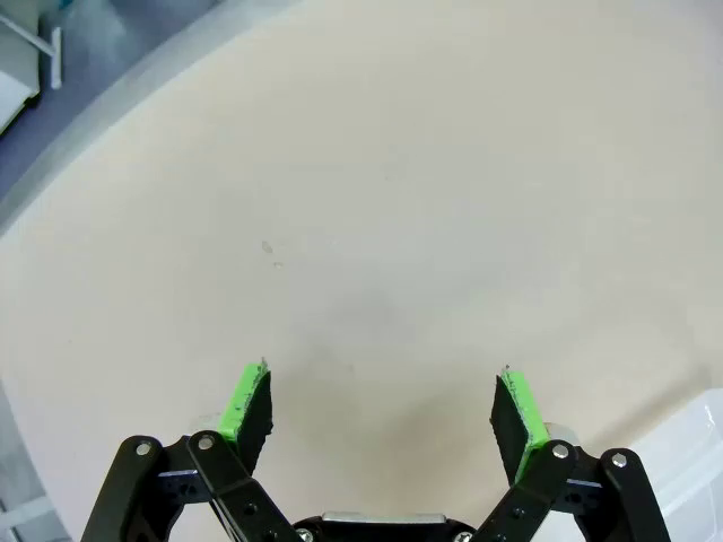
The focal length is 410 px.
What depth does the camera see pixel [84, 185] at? From where the picture was taken, pixel [84, 185] is about 28.9cm away.
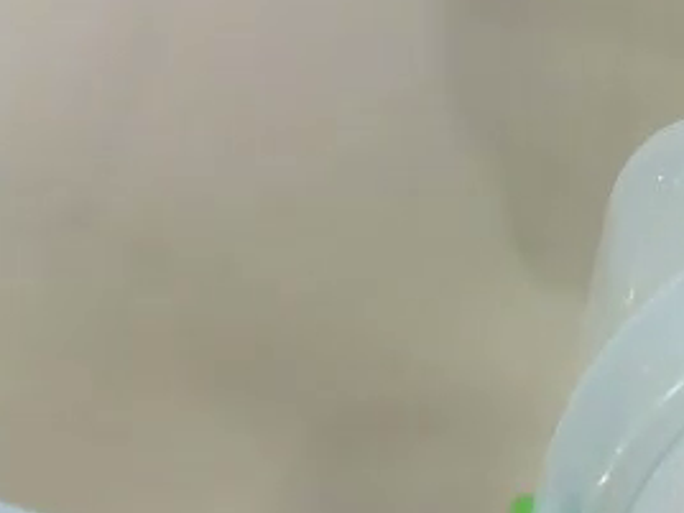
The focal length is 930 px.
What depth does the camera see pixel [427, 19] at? From where the picture was taken, pixel [427, 19] is about 28.0cm away.
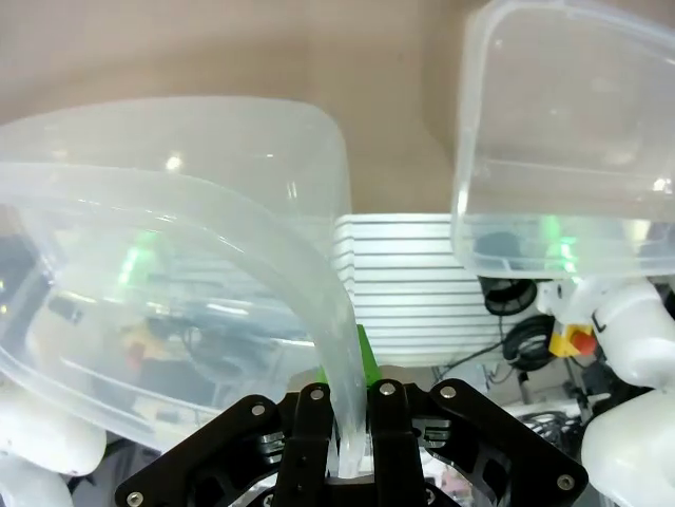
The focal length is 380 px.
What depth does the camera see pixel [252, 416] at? From where the picture was taken, pixel [252, 416] is about 10.3cm away.
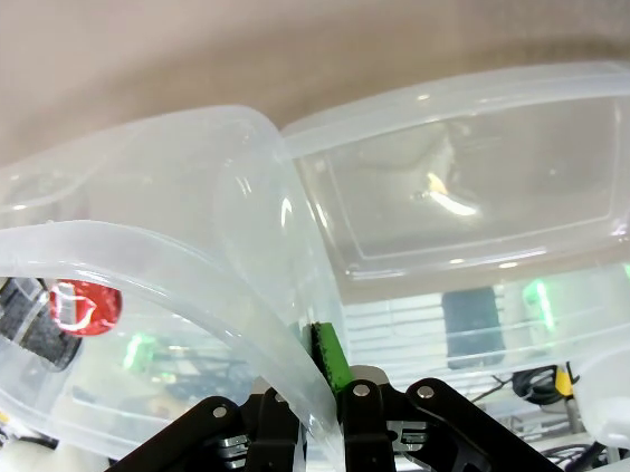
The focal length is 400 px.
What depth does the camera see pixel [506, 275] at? From where the picture was taken, pixel [506, 275] is about 34.4cm away.
